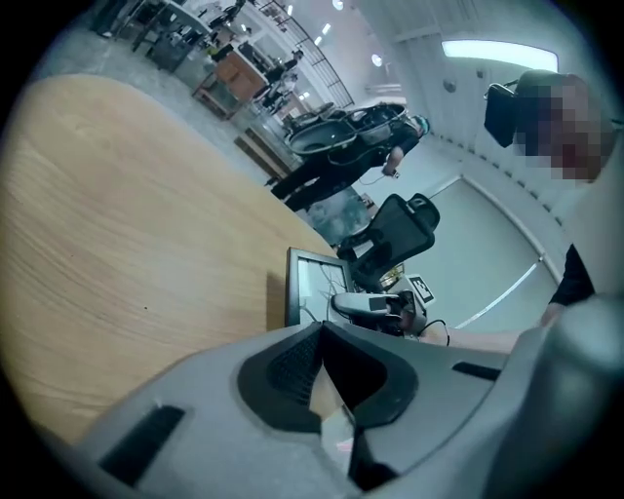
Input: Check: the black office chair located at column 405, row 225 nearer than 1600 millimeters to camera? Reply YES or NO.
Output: YES
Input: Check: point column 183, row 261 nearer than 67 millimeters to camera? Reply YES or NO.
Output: NO
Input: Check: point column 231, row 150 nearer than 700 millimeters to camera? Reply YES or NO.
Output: NO
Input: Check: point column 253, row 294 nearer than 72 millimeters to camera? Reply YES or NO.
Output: NO
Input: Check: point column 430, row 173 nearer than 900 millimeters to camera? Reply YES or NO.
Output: NO
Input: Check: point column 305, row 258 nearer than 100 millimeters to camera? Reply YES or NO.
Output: NO
